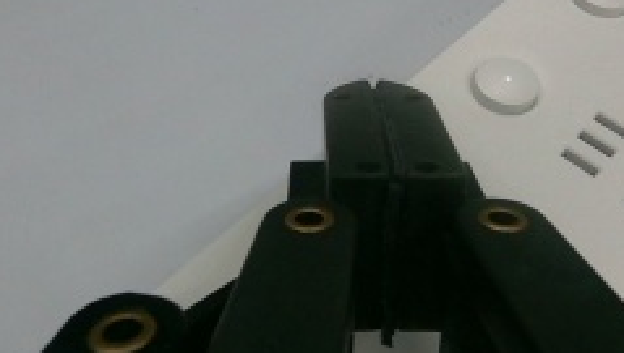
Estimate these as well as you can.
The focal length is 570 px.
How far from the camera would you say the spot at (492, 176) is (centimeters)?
About 11.1 cm.
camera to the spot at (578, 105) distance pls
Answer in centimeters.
About 12.1 cm.
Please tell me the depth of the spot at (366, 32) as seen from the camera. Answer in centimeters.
About 18.0 cm.
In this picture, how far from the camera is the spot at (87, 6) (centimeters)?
About 19.3 cm.
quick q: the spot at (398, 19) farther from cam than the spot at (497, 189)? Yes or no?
Yes.
